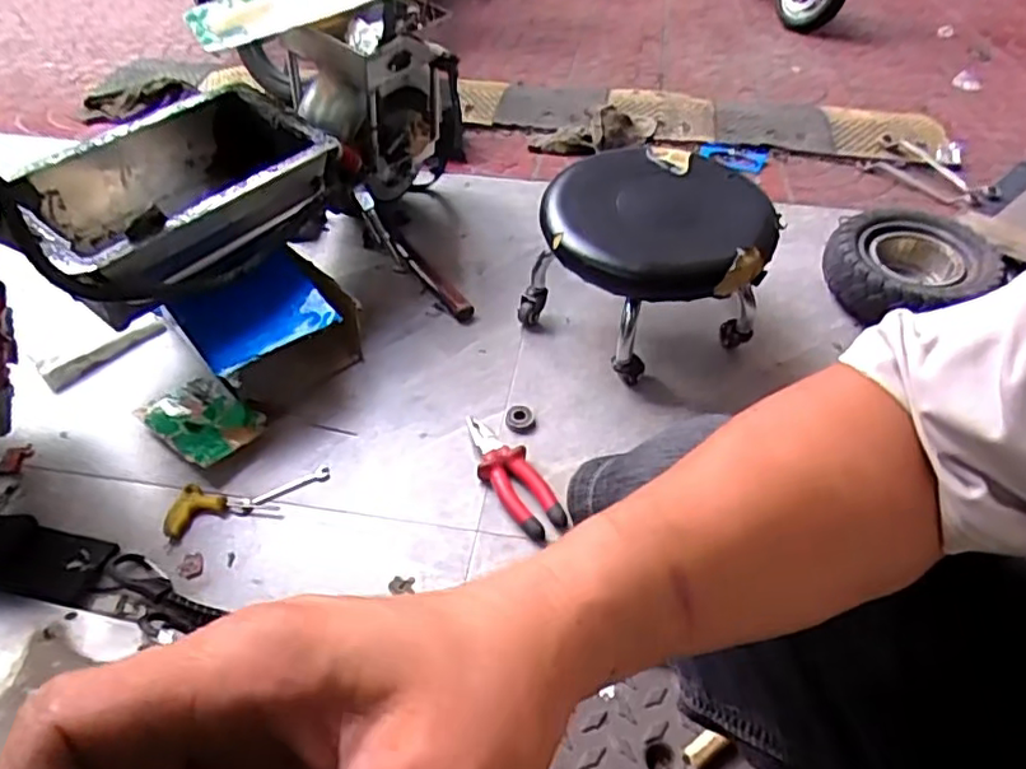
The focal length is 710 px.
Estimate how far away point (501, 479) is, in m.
0.885
